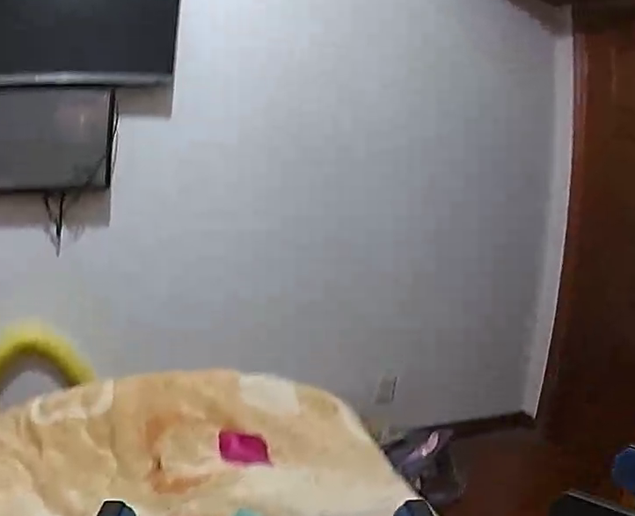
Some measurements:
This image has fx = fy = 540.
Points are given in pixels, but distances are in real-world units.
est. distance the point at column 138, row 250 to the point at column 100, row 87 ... 50 cm.
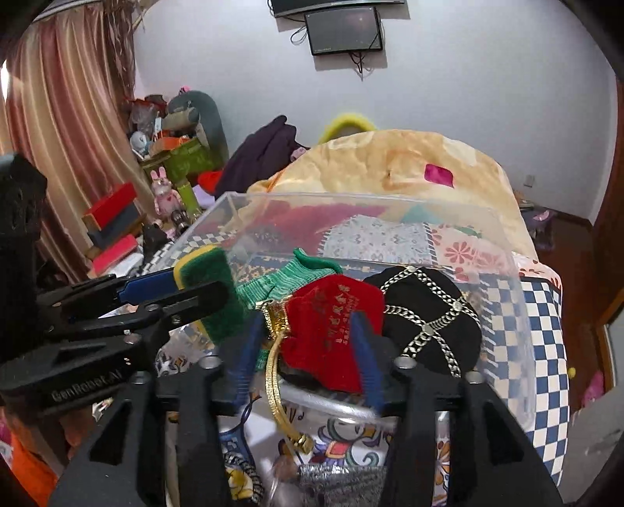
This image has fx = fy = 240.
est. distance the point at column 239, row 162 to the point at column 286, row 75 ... 86 cm.
